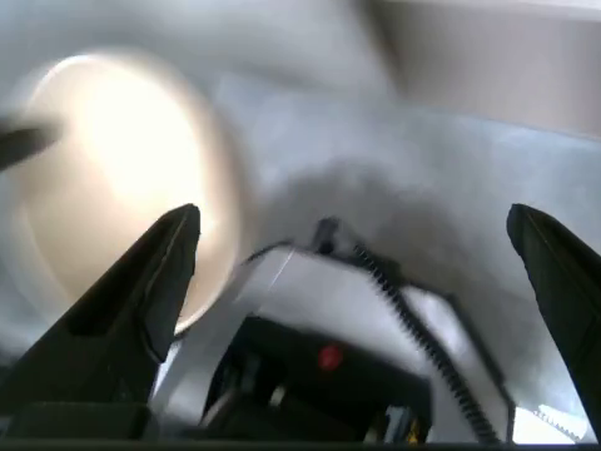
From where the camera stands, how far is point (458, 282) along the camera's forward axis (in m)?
0.677

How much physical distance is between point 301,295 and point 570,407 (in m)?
0.460

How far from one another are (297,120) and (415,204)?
0.914 feet

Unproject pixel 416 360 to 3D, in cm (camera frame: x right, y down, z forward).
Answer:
(13.7, 15.9, 47.6)

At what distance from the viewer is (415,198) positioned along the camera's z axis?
2.334ft

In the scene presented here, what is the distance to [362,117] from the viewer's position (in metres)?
0.750

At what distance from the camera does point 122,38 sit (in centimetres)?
65.7

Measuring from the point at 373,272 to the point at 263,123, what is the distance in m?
0.452

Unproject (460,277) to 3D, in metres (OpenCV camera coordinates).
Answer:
(0.270, 0.088, 0.676)

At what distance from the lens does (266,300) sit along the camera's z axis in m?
0.562

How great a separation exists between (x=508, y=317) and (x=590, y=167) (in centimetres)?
26.9

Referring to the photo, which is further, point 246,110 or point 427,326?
point 246,110

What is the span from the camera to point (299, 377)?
57.1 centimetres

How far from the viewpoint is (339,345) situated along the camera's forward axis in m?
0.522

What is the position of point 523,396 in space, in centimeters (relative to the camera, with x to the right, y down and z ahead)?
(35.6, 27.3, 62.9)

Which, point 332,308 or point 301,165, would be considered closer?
point 332,308

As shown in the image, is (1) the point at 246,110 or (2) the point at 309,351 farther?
(1) the point at 246,110

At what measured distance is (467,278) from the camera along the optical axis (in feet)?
2.203

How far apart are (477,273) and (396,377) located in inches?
10.59

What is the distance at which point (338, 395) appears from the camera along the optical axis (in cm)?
54.7

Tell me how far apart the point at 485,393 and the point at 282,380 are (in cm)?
27.4
